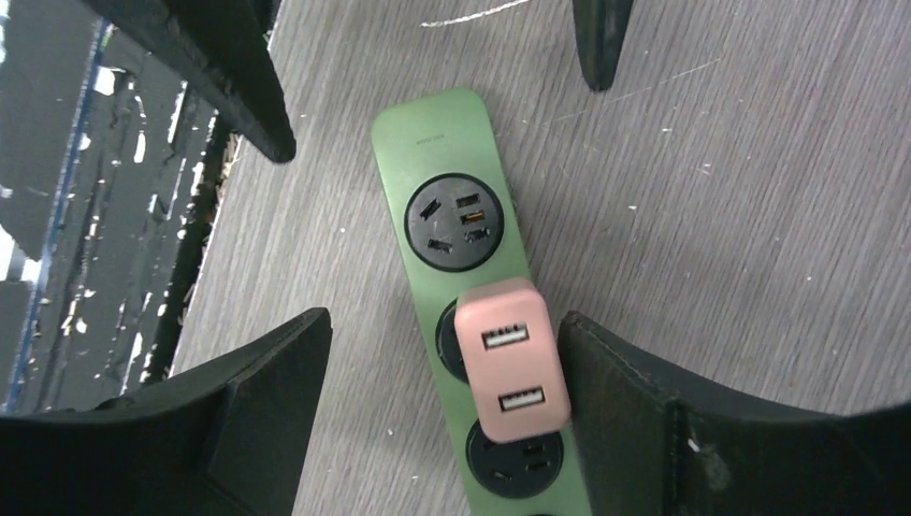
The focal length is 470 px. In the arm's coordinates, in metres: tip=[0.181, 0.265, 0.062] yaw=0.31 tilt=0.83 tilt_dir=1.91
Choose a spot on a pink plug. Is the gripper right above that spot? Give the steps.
Pink plug: at (507, 343)
Going straight down, the gripper lands at: (443, 310)
Error right in the picture ≈ 0.019 m
Error up in the picture ≈ -0.002 m
Picture right, in the arm's axes = (cos(yaw), sin(yaw)) = (cos(0.31), sin(0.31)) = (0.952, 0.305)
Picture up, in the arm's axes = (-sin(yaw), cos(yaw)) = (-0.305, 0.952)
Move = error right * picture right + error up * picture up = 0.019 * (0.952, 0.305) + (-0.002) * (-0.305, 0.952) = (0.019, 0.004) m
Goal = tip + move = (0.181, 0.265) + (0.019, 0.004) = (0.200, 0.269) m
Distance to move = sqrt(0.019^2 + 0.004^2) = 0.019 m
Lined up (within 0.02 m)? 0.019 < 0.02, so yes
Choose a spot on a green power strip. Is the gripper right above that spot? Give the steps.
Green power strip: at (431, 133)
Going straight down, the gripper lands at: (443, 310)
Error right in the picture ≈ -0.004 m
Error up in the picture ≈ 0.065 m
Picture right, in the arm's axes = (cos(yaw), sin(yaw)) = (cos(0.31), sin(0.31)) = (0.952, 0.305)
Picture up, in the arm's axes = (-sin(yaw), cos(yaw)) = (-0.305, 0.952)
Move = error right * picture right + error up * picture up = -0.004 * (0.952, 0.305) + 0.065 * (-0.305, 0.952) = (-0.024, 0.061) m
Goal = tip + move = (0.181, 0.265) + (-0.024, 0.061) = (0.157, 0.326) m
Distance to move = sqrt((-0.024)^2 + 0.061^2) = 0.066 m
Lined up (within 0.02 m)? 0.066 >= 0.02, so no
